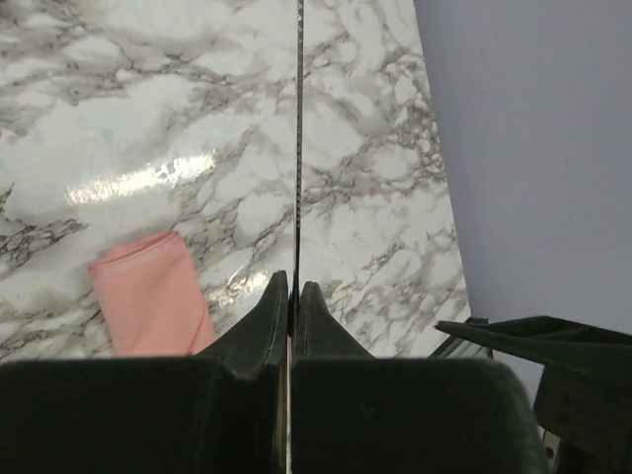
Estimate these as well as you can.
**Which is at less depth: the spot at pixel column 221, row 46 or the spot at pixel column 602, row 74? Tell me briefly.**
That would be the spot at pixel column 221, row 46.

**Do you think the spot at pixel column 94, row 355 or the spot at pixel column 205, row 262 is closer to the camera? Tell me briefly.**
The spot at pixel column 94, row 355 is in front.

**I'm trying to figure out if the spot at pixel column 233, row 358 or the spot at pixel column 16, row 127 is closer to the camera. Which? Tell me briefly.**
Closer: the spot at pixel column 233, row 358

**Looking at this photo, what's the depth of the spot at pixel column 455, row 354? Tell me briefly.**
I'd say 28.1 in.

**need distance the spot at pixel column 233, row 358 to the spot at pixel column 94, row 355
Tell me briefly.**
My estimate is 12.6 in.

